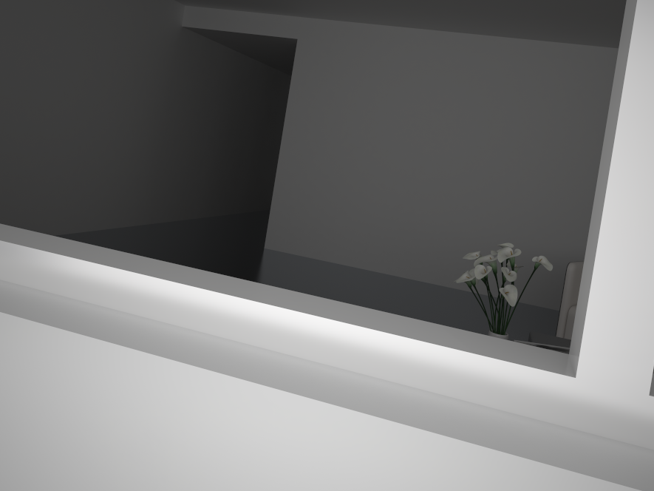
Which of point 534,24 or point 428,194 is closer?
point 534,24

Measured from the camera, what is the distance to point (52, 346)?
1397mm

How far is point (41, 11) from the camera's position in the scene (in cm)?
505

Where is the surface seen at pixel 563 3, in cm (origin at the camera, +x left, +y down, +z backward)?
(-176, -179, -465)

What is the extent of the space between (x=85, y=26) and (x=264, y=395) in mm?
5258

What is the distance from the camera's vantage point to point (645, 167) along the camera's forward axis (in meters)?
0.76

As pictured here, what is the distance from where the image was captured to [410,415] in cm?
77

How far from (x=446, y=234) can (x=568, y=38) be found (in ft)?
7.10

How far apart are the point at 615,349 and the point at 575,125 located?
5.74 m

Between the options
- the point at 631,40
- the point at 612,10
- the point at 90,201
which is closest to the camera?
the point at 631,40

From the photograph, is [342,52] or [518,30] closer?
[518,30]

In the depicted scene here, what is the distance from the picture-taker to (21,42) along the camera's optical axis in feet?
16.2

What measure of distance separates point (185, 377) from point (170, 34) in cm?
630

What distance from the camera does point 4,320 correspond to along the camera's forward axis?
143 centimetres

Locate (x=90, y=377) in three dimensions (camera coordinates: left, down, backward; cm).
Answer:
(48, 27, -138)

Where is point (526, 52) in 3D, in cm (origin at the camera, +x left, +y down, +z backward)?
(-192, -185, -608)

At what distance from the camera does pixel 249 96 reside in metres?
9.19

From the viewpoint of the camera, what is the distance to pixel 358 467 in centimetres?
123

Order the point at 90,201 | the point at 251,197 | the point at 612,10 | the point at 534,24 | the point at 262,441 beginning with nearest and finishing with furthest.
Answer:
the point at 262,441 < the point at 612,10 < the point at 534,24 < the point at 90,201 < the point at 251,197

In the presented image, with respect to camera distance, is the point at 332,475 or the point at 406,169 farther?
the point at 406,169

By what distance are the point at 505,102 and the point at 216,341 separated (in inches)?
228

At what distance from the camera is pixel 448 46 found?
20.6 feet

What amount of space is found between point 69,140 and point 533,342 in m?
4.31
